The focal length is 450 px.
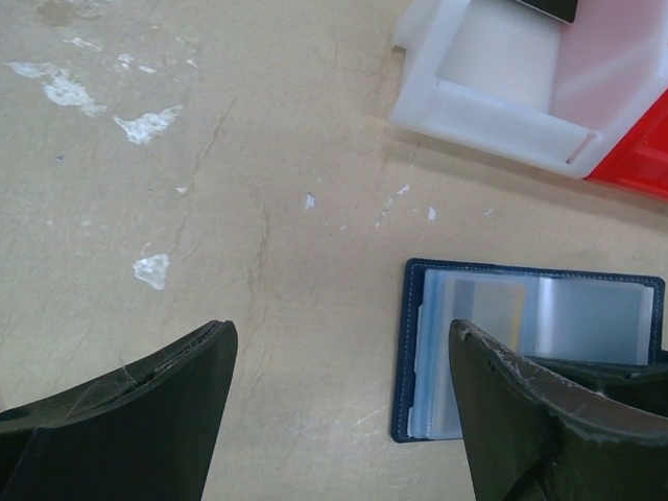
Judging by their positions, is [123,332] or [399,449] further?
[399,449]

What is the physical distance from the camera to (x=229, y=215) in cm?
23.2

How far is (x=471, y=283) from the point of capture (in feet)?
0.830

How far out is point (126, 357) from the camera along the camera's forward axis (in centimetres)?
22.1

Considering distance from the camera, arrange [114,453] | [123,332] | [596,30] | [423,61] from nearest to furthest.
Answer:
[114,453]
[423,61]
[123,332]
[596,30]

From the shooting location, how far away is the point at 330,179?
0.799ft

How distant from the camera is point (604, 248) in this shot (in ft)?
0.930

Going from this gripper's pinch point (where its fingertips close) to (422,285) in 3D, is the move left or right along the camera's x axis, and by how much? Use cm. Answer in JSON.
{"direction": "right", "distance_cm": 4.7}

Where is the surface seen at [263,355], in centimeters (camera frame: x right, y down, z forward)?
(-3.6, 5.4, 23.5)

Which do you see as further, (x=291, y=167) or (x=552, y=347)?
(x=552, y=347)

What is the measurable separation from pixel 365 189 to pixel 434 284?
6.6cm

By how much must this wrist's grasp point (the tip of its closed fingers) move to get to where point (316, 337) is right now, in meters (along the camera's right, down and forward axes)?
(-0.011, 0.020, 0.093)

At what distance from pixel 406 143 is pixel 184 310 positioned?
14.9 cm

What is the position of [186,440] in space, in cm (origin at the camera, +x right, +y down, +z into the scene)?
(-3.5, 4.5, 10.7)

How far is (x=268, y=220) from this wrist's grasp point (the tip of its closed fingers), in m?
0.104

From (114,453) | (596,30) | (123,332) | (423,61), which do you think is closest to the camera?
(114,453)

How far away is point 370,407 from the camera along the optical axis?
24.8 centimetres

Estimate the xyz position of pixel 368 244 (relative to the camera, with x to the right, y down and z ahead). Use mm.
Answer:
(20, -3, 248)

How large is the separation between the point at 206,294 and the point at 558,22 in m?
0.269

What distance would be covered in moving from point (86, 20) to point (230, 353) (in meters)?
0.180

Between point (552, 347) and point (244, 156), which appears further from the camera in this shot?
point (552, 347)

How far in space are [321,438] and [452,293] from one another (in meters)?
0.107

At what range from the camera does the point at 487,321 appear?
0.254 m

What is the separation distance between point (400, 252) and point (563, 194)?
117 mm

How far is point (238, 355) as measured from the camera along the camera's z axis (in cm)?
23.2

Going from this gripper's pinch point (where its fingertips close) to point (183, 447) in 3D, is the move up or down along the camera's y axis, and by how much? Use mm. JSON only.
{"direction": "down", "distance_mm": 19}

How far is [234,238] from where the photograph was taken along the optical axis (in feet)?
0.762
